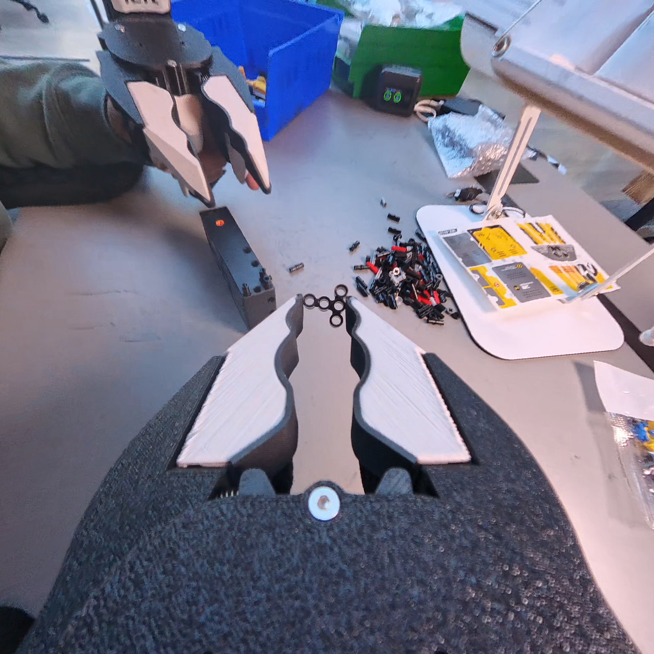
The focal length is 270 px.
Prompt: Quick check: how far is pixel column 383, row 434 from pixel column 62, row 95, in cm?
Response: 38.3

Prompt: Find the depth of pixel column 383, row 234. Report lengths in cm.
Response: 33.3

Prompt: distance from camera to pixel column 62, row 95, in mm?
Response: 244

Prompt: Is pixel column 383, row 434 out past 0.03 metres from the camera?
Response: yes

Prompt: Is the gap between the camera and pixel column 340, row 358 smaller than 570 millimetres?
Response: yes

